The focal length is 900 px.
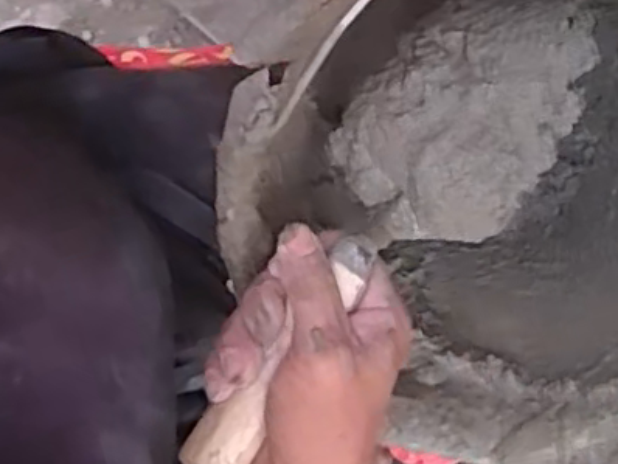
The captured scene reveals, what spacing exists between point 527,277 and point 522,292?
1.6 cm

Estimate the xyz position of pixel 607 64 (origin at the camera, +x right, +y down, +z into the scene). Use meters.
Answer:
(0.193, -0.108, 0.551)

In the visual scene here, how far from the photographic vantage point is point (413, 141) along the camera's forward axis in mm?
448

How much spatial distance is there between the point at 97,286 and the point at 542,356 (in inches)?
10.57

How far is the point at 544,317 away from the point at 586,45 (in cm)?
18.8

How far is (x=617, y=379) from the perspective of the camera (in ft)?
1.54

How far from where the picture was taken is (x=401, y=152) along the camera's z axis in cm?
45.1

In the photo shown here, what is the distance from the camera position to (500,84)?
428 millimetres

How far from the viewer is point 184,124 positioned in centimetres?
61.0

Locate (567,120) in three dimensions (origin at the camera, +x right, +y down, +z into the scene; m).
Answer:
(0.130, -0.056, 0.435)

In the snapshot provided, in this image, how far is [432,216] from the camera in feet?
1.49

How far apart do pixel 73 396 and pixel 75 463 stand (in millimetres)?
24

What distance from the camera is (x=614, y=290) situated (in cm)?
51.8

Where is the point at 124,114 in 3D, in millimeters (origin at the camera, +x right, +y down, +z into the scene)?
(-109, -73, 573)

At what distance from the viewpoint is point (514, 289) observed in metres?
0.58

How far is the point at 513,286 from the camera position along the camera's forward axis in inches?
22.84
